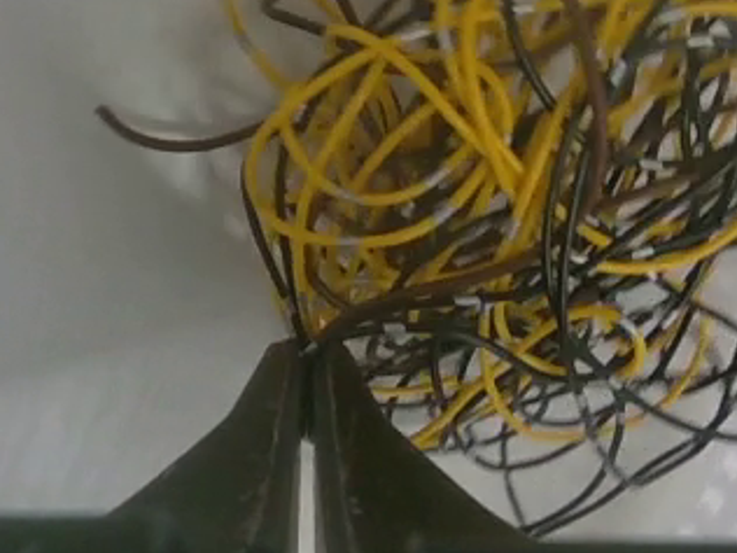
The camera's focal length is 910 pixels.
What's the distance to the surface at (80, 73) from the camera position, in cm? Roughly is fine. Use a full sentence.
From the look of it, the surface at (80, 73) is 14 centimetres from the camera.
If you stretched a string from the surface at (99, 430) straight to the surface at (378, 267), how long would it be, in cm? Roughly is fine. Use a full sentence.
Going straight from the surface at (99, 430) to the surface at (378, 267) covers 6 centimetres.
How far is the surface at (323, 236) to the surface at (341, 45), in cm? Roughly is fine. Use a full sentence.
A string stretched from the surface at (323, 236) to the surface at (341, 45) would measure 3 centimetres.
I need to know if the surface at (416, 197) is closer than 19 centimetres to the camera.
Yes.
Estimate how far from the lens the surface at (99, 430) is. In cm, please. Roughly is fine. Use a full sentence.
From the viewpoint of this photo, the surface at (99, 430) is 16 centimetres away.
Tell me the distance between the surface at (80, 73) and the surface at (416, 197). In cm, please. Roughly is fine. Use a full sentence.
A straight line from the surface at (80, 73) to the surface at (416, 197) would be 6 centimetres long.
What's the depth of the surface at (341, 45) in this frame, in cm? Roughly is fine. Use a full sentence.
From where the picture was taken, the surface at (341, 45) is about 15 centimetres away.
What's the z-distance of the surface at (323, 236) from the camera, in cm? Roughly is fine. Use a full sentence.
From the viewpoint of this photo, the surface at (323, 236) is 14 centimetres away.
